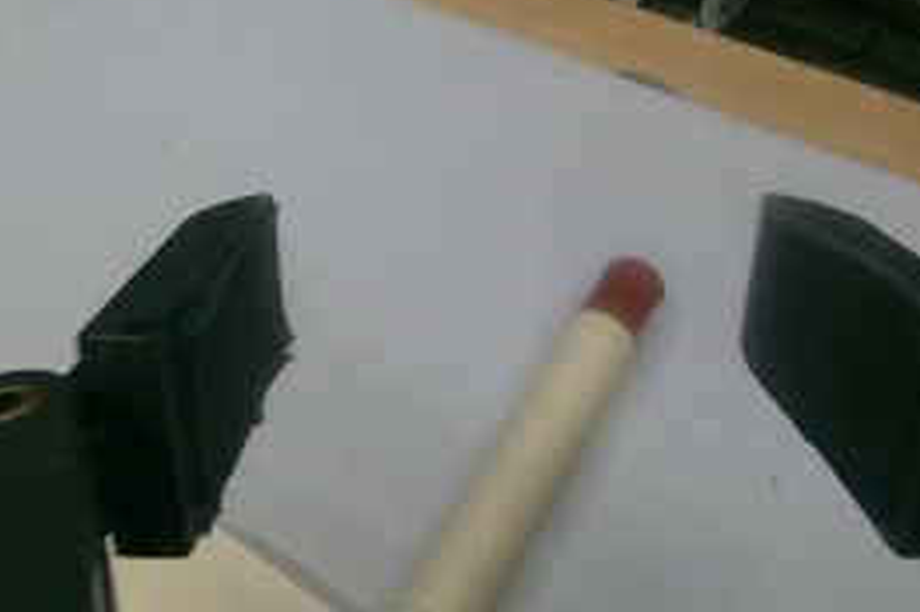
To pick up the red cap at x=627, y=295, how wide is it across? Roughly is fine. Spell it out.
Two centimetres
